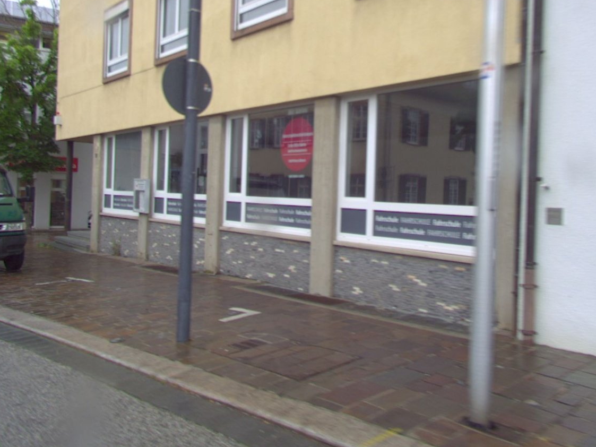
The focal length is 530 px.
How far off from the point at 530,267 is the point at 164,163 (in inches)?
346

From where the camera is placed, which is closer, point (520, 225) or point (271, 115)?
point (520, 225)

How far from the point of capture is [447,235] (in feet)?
21.1

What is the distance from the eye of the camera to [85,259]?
1336cm

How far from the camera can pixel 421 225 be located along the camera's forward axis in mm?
6688

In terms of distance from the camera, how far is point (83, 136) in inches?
606

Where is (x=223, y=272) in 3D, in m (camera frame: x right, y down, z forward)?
(-1.40, 0.88, 10.11)

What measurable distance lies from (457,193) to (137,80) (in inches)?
329

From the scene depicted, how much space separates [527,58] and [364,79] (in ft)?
7.79

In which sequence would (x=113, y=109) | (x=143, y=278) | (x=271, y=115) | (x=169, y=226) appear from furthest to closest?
(x=113, y=109)
(x=143, y=278)
(x=169, y=226)
(x=271, y=115)

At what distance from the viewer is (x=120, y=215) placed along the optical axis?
13.8 m

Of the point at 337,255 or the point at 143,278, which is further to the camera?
the point at 143,278

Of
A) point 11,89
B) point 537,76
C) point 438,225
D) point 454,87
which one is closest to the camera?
point 537,76

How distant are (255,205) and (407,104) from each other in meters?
3.16

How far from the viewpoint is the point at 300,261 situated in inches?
329

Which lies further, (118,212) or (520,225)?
(118,212)

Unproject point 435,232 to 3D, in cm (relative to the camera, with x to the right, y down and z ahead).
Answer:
(171, 11, 652)

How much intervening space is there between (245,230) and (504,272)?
4901 mm

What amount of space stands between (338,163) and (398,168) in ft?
24.5

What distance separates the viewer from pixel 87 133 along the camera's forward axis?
598 inches

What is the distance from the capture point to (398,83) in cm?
673

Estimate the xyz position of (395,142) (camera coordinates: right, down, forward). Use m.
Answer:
(2.77, -2.24, 14.81)

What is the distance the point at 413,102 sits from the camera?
8.98 meters
